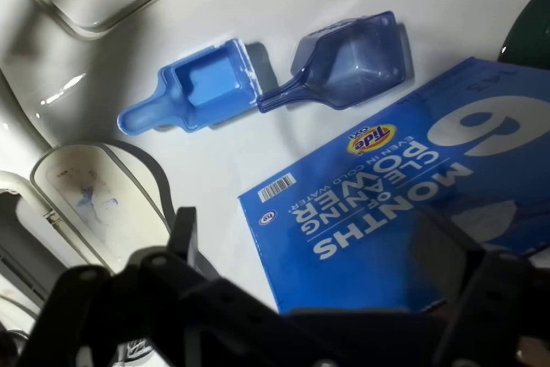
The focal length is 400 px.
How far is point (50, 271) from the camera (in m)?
0.51
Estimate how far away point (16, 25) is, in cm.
37.9
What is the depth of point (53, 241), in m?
0.50
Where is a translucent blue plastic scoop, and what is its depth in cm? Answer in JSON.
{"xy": [348, 66], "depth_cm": 40.5}
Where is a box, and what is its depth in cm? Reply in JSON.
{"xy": [461, 152], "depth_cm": 29.4}
